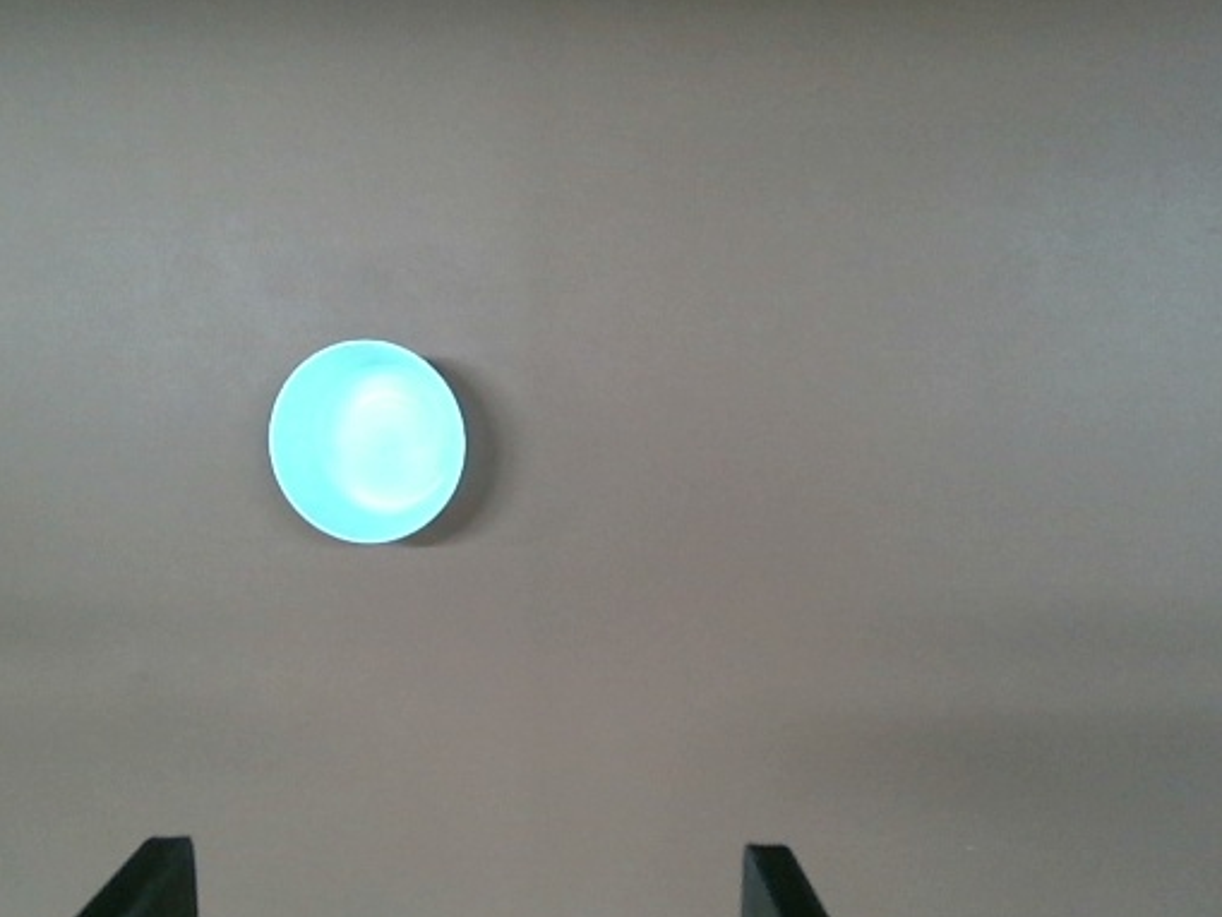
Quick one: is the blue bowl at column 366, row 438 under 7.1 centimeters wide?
no
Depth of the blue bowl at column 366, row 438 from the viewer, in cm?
59.0
